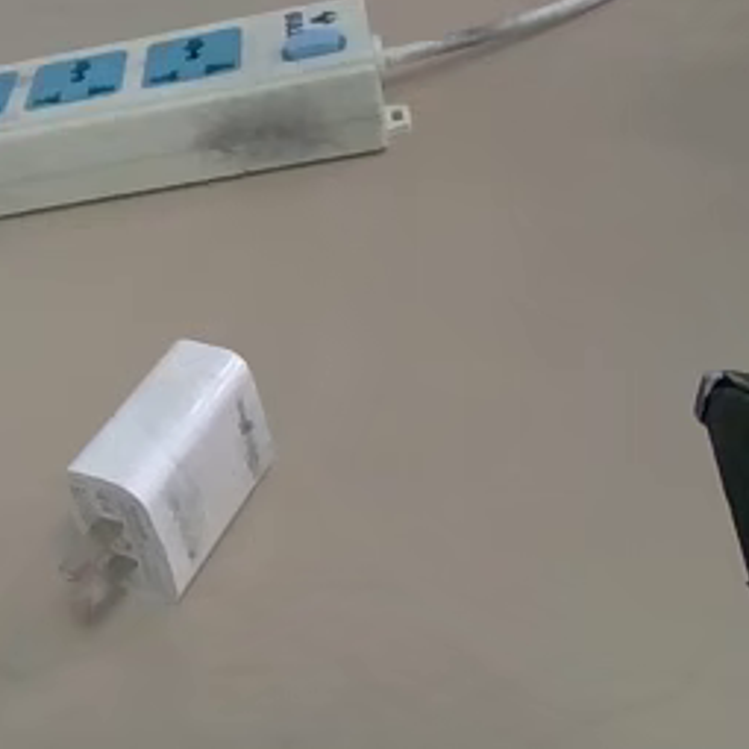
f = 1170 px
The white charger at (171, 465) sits 23.8 cm from the camera.
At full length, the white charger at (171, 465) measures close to 6.5 cm.
